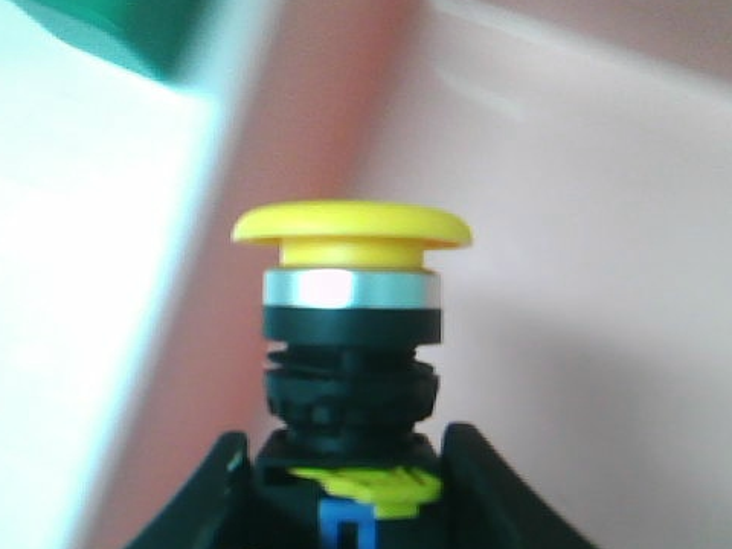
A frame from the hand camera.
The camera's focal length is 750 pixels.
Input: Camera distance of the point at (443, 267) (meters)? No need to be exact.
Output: 0.26
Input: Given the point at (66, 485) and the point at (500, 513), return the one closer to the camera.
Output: point at (500, 513)
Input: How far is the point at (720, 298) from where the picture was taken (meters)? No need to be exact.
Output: 0.25
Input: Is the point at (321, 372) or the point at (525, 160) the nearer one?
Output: point at (321, 372)
